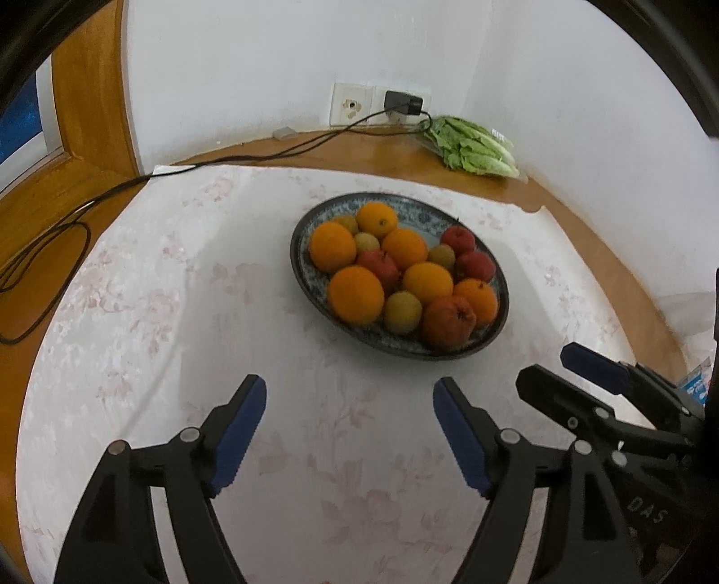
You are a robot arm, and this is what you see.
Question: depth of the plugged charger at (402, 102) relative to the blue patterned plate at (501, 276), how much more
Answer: 19.2 centimeters

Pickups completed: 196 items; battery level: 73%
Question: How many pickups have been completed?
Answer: 196 items

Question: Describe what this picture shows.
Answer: A plate of mixed fruit sits on a floral-covered surface in a corner, with a leafy green vegetable and a plugged-in black cable behind it and dark gripper fingers in the foreground.

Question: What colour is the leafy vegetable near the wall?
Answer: Light green

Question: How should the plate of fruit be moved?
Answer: Keep it level and lift it slowly from both sides so that the fruit doesn't roll off.

